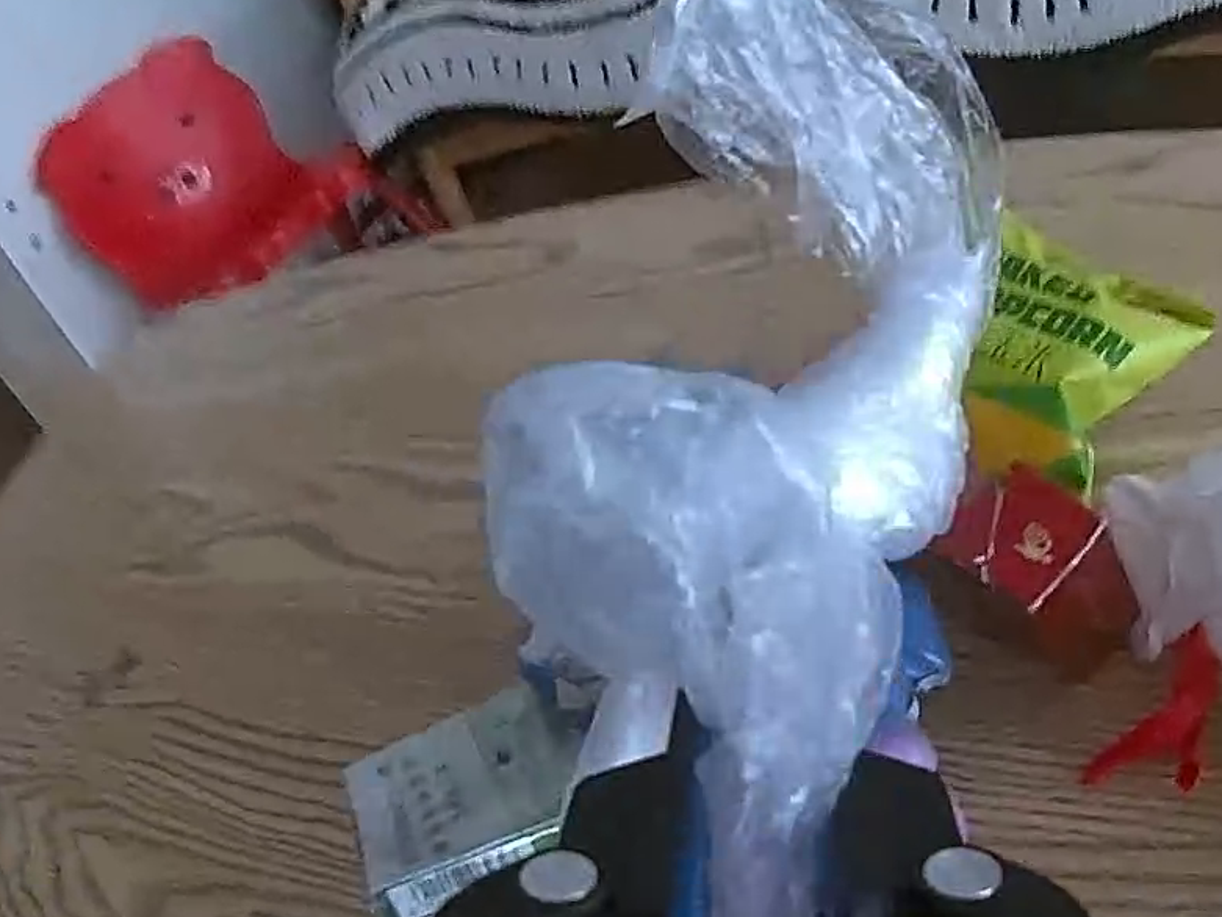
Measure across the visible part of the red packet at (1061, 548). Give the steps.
Physical size ≈ 2.5 cm
Edges: (1007, 607), (1096, 512)
Apparent size = √((1096 - 1007)² + (607 - 512)²) = 130 px
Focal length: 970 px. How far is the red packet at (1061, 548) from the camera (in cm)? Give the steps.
Distance from the camera = focal length × physical size / apparent size = 970 × 2.5 / 130 = 18.7 cm
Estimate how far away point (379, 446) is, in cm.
37.6
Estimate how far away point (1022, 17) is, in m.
0.742
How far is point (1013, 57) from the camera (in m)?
0.769
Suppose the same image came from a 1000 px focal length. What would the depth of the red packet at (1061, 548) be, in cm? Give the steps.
Distance from the camera = focal length × physical size / apparent size = 1000 × 2.5 / 130 = 19.2 cm
